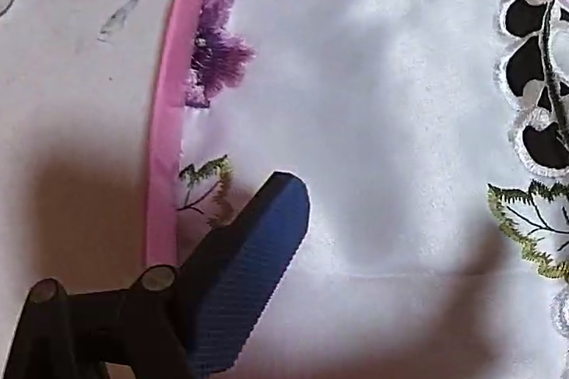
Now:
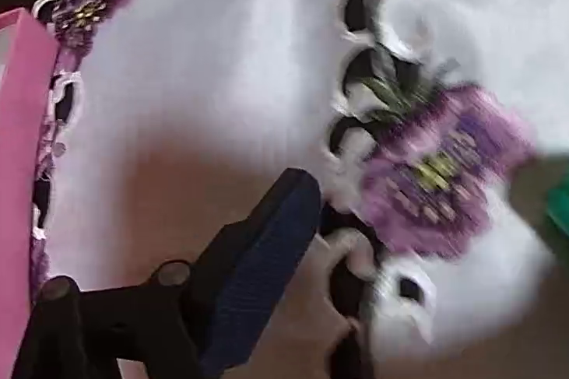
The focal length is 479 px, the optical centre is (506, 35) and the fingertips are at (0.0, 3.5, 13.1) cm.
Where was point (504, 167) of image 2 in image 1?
out of view
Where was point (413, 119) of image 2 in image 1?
out of view
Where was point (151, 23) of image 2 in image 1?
out of view
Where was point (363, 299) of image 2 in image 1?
[544, 16]
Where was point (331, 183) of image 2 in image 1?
out of view
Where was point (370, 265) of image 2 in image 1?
[543, 0]
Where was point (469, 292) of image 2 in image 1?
out of view
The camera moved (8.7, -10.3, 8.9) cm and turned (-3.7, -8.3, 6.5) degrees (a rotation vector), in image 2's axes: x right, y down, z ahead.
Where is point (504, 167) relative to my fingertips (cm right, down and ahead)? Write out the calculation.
Same point in image 1: out of view, so can't triangulate
Estimated depth ≈ 14.8 cm
Right of the camera = (x − centre x) × depth / focal length = (504 − 506) × 14.8 / 479 = -0.1 cm
Down from the camera = (y − centre y) × depth / focal length = (167 − 35) × 14.8 / 479 = 4.1 cm
Offset = (right, down, depth) − fingertips = (-0.1, 4.1, 14.8) − (0.0, 3.5, 13.1) = (-0.1, 0.6, 1.7) cm
Between the fingers? maybe
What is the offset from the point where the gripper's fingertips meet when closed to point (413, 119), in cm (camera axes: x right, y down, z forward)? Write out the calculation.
Same point in image 1: out of view, so can't triangulate
Estimated depth ≈ 15.3 cm
Right of the camera = (x − centre x) × depth / focal length = (413 − 506) × 15.3 / 479 = -3.0 cm
Down from the camera = (y − centre y) × depth / focal length = (119 − 35) × 15.3 / 479 = 2.7 cm
Offset = (right, down, depth) − fingertips = (-3.0, 2.7, 15.3) − (0.0, 3.5, 13.1) = (-3.0, -0.8, 2.2) cm
Between the fingers? no
